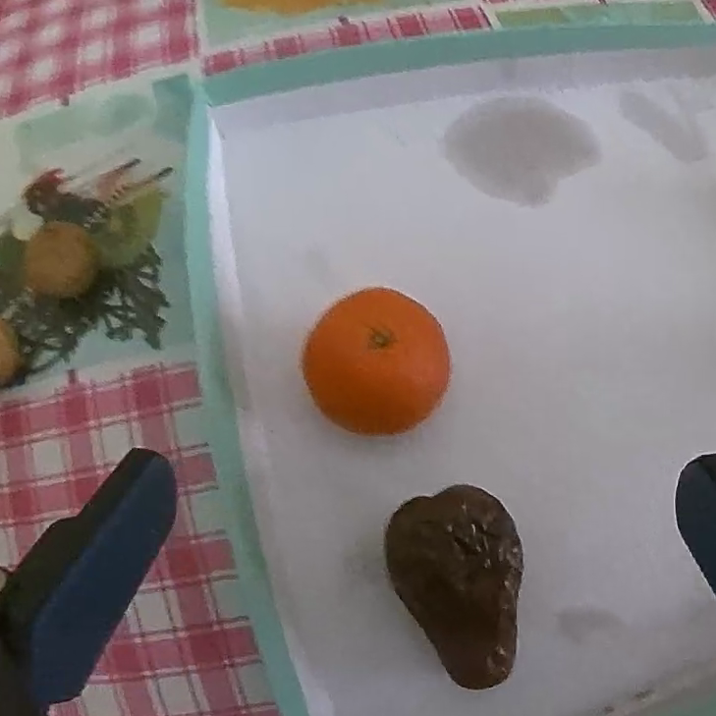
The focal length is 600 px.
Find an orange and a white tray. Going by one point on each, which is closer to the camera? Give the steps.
Orange: pixel (374, 358), depth ≈ 14.4 cm
White tray: pixel (632, 314), depth ≈ 18.9 cm
Compare the depths: 14.4 < 18.9
Answer: orange
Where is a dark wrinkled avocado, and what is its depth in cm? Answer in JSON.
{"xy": [451, 545], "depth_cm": 12.9}
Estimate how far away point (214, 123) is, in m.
0.199
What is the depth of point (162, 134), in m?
0.210
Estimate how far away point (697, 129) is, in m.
0.228
